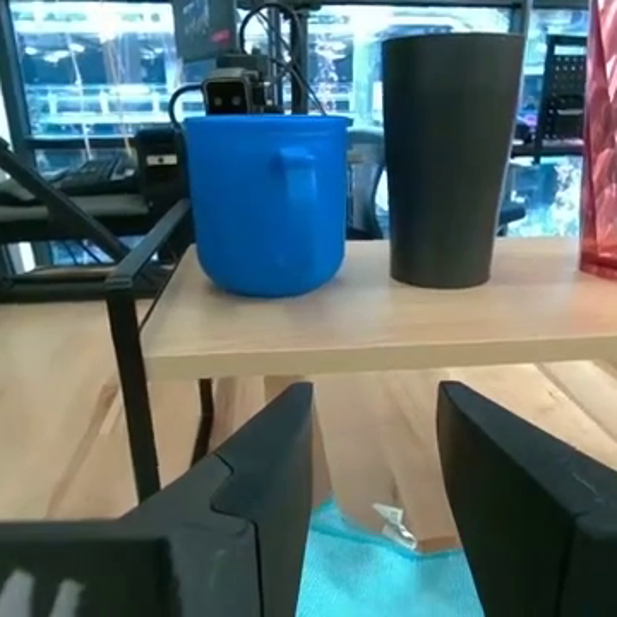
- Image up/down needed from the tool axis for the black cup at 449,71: up
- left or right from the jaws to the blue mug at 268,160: left
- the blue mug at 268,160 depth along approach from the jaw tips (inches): 7
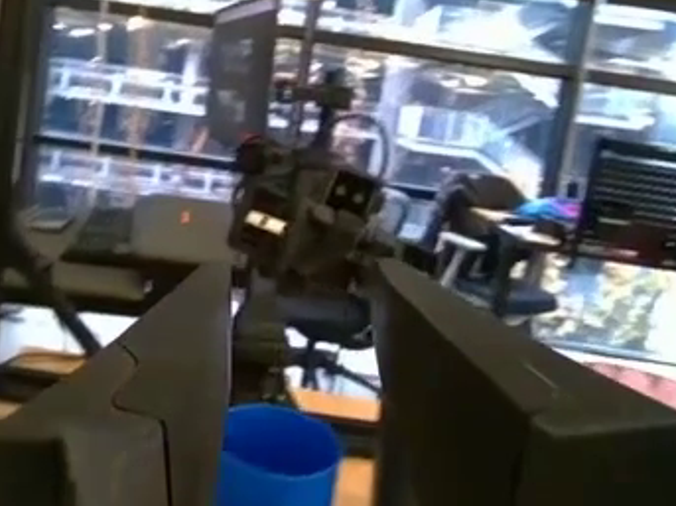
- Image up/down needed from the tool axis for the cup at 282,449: down
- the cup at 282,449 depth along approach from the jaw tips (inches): 10
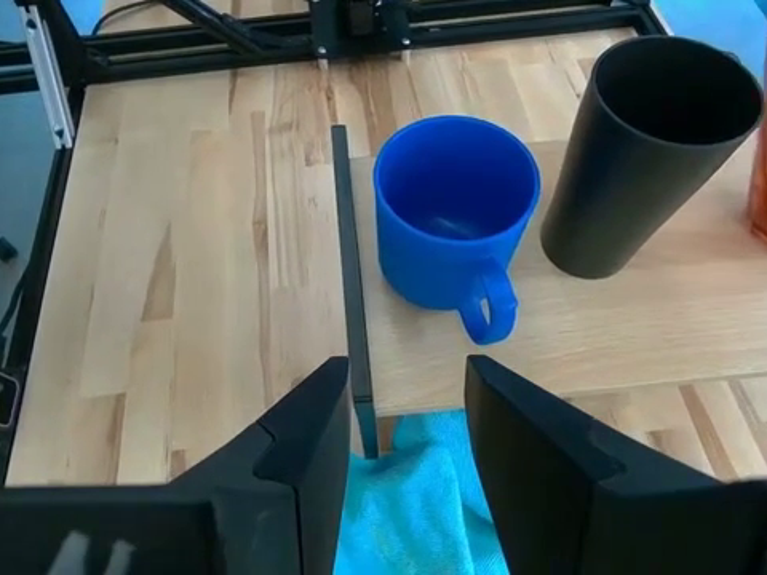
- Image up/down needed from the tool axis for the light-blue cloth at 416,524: down
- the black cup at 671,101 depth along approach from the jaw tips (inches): 8
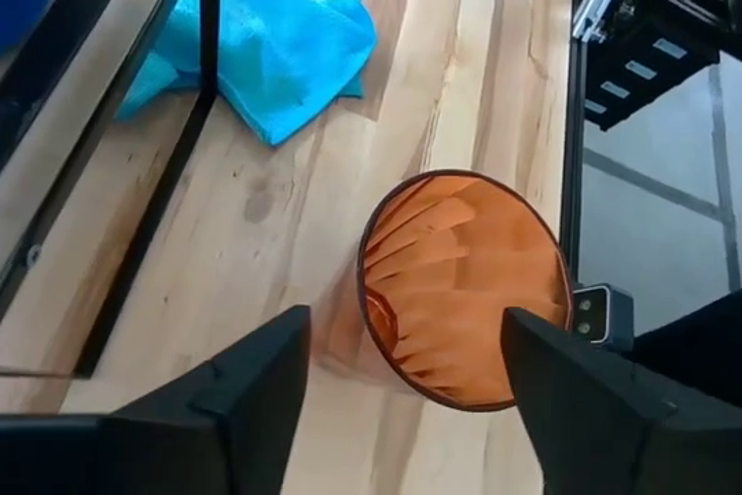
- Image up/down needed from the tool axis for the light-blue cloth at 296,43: up
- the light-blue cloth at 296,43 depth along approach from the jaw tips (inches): 11
